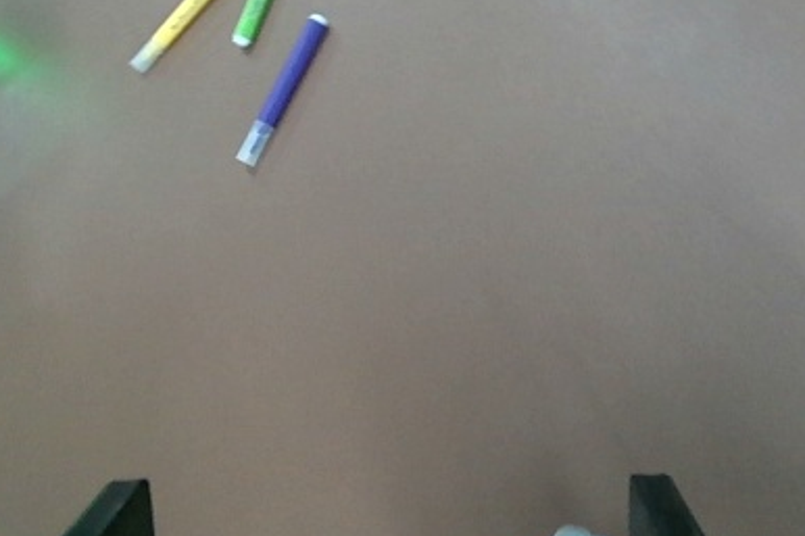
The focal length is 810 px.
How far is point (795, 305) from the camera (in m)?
0.39
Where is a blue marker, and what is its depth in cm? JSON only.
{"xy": [311, 36], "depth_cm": 64.2}
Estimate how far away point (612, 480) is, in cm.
40.5
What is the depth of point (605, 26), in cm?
50.4
